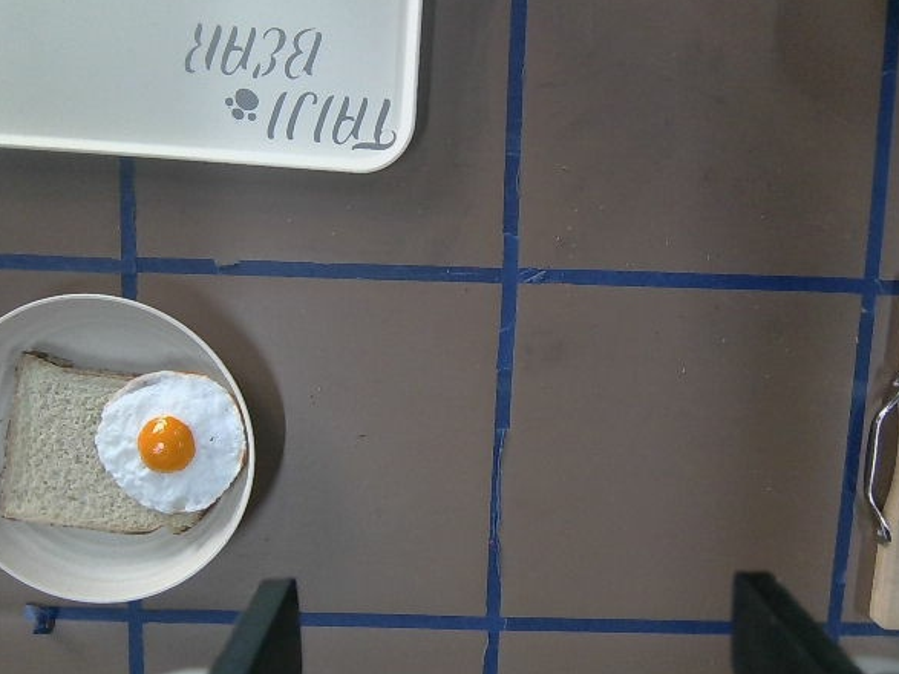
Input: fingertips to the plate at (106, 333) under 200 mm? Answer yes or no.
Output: no
